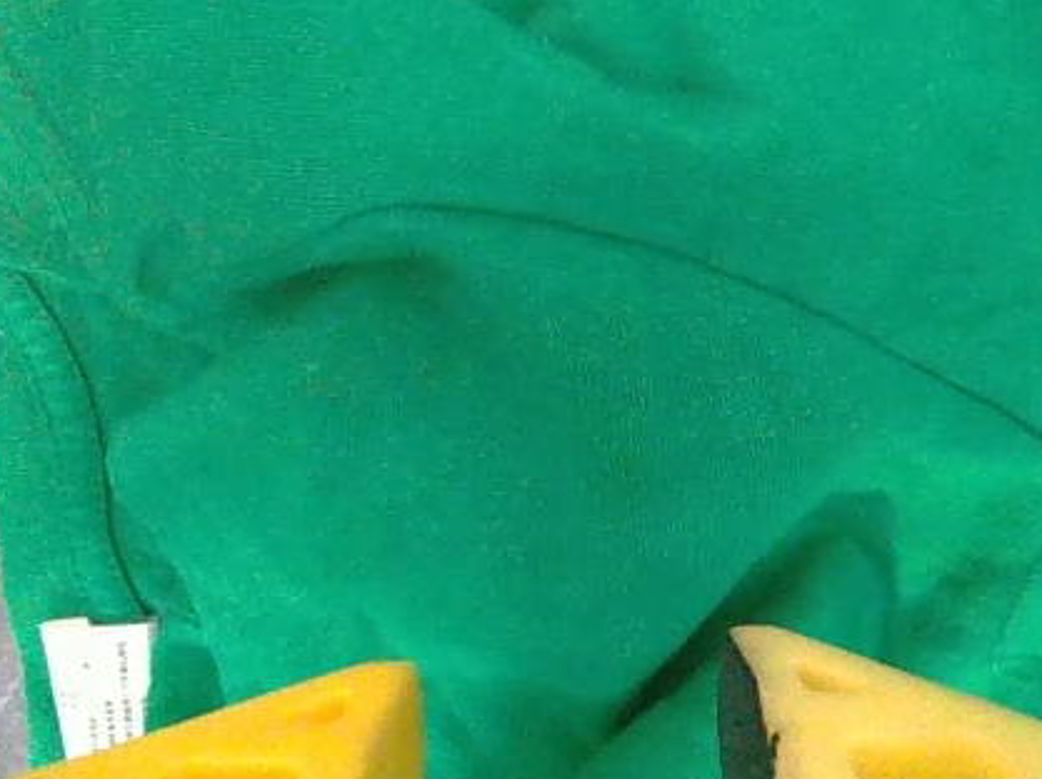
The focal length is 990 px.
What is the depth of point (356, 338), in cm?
16.0
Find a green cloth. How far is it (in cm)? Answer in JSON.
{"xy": [863, 273], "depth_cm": 15.4}
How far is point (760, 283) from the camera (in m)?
0.157
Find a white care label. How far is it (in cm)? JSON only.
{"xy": [98, 665], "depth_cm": 18.3}
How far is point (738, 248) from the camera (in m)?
0.156
